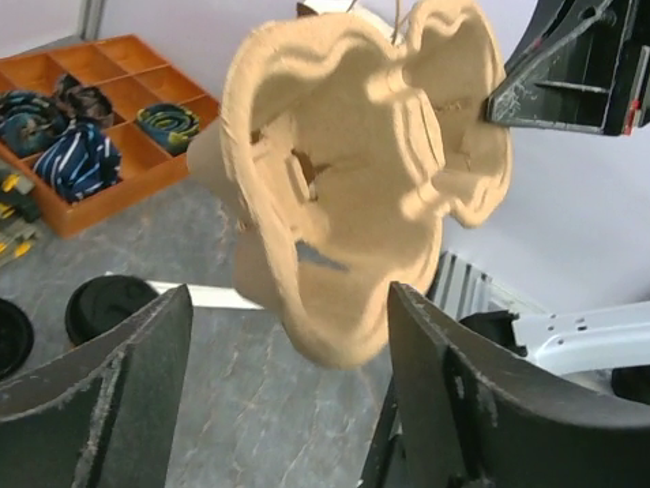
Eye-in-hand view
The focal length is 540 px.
Q: Tell me the distance between the camera and the spot at pixel (312, 321). I need it in centimetres. A rough figure will do.
A: around 16 cm
Q: Give the depth of the spot at pixel (307, 254) relative to the camera. I need it in centimetres. A rough figure will do.
A: around 20 cm
Q: The spot at pixel (108, 79) — depth, in centimetres? A rough figure will do.
A: around 75 cm
